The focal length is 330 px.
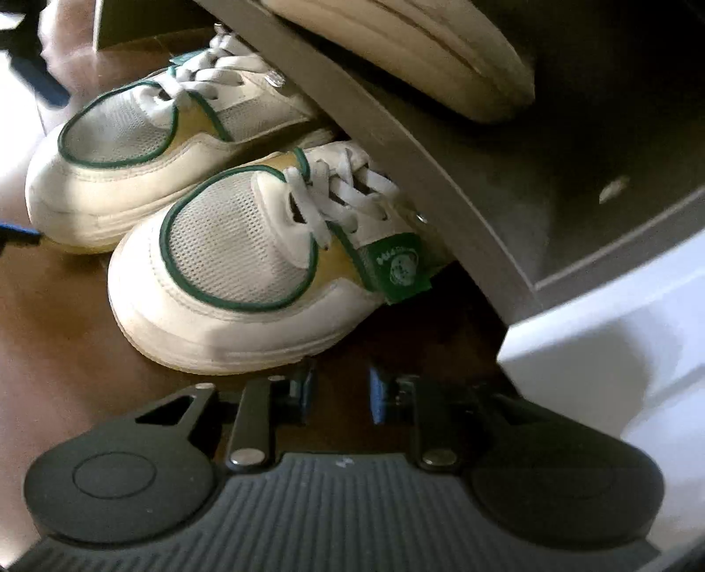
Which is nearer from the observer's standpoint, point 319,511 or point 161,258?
point 319,511

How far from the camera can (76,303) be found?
144mm

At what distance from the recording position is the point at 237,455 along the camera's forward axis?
0.06 meters

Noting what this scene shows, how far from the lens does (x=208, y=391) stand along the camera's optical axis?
0.08 m

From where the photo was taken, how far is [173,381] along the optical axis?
0.504 ft

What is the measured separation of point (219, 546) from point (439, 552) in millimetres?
31

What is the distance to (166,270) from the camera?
0.12 meters

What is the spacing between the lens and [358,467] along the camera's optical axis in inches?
2.18

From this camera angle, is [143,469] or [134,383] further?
[134,383]

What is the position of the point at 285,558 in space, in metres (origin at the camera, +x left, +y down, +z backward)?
(0.009, 0.037, -0.034)

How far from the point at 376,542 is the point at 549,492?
3.1 cm

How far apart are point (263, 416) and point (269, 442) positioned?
11 mm

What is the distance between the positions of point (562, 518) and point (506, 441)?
0.076ft

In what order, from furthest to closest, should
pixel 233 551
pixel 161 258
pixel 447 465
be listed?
1. pixel 161 258
2. pixel 447 465
3. pixel 233 551

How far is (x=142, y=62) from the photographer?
0.23 m

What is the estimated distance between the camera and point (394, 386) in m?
0.10

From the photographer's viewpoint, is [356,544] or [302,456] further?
[302,456]

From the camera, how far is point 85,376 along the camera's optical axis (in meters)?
0.13

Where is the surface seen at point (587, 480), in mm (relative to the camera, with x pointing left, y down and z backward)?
(-43, 35, -42)

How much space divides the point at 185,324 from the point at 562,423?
13.9 cm

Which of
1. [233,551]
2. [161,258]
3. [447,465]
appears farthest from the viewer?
[161,258]

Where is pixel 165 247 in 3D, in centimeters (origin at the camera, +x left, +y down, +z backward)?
(8.0, -1.9, -12.3)

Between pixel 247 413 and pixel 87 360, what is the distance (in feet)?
0.46
